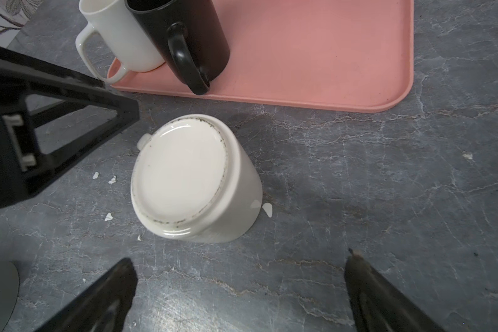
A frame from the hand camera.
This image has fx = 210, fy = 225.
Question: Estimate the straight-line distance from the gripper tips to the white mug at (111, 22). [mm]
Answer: 280 mm

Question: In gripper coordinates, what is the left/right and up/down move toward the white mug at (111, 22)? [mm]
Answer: 144 mm to the left and 101 mm up

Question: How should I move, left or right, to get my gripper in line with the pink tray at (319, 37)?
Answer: Right

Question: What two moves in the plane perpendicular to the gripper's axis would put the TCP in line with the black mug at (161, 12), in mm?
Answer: 67 mm to the left and 106 mm up

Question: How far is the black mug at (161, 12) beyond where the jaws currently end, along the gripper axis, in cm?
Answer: 16.1 cm

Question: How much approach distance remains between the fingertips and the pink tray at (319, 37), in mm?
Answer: 213 mm

